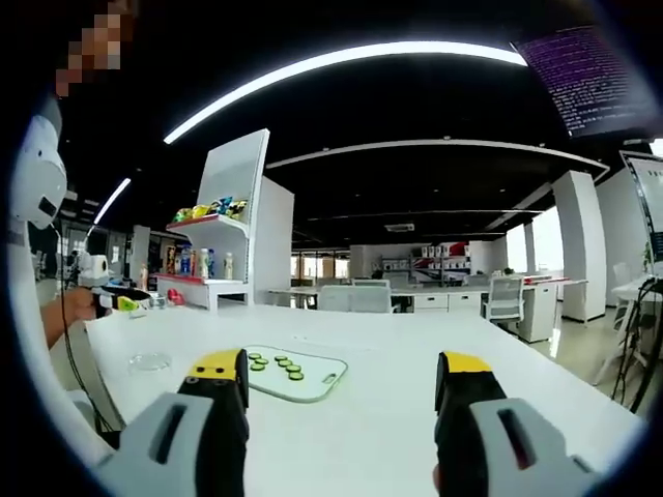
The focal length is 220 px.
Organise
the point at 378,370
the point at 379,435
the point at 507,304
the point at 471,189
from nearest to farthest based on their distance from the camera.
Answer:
the point at 379,435, the point at 378,370, the point at 507,304, the point at 471,189

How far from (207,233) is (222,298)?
0.546 meters

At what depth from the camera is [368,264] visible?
19.336 feet

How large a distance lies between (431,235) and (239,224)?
542.2 cm

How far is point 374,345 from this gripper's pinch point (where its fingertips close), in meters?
0.544

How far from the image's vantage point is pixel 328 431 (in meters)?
0.216

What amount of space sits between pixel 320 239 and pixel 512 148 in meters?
4.885

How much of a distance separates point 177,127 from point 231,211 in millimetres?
1891

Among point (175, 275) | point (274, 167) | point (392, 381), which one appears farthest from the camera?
point (274, 167)

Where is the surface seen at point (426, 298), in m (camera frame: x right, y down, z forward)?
(0.936, 0.571, 2.354)

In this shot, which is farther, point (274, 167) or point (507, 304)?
point (274, 167)

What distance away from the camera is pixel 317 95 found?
205.3cm

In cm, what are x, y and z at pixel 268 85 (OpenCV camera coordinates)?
(-77.5, -166.6, 165.6)

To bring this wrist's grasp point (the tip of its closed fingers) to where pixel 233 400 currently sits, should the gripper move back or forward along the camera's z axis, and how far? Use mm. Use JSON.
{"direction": "back", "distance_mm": 68}

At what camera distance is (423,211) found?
5.130 m

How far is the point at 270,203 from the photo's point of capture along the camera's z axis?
3.360 meters

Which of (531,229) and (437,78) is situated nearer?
(437,78)

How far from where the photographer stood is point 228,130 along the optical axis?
8.134ft

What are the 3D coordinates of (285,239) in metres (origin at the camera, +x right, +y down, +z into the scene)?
(-1.038, -0.167, 3.709)

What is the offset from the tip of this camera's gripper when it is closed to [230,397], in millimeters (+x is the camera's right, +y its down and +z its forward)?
(-54, 0, -68)

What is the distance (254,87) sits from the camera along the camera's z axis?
1504 mm

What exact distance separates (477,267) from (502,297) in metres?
3.703

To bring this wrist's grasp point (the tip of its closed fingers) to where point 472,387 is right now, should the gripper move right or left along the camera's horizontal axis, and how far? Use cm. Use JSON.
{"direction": "right", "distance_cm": 3.8}

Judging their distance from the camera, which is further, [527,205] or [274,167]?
[527,205]

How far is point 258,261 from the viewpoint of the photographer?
2978 mm

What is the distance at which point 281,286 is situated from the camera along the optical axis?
3.432m

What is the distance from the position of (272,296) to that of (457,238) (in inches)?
197.55
